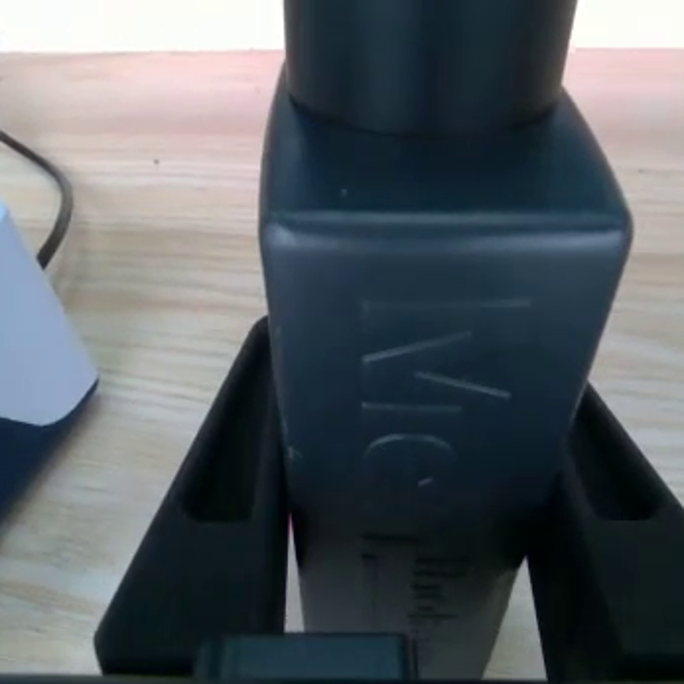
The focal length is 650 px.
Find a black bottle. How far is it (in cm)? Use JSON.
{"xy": [444, 217], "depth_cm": 5.7}
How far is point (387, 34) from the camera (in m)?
0.06
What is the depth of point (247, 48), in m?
0.42
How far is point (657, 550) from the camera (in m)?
0.07
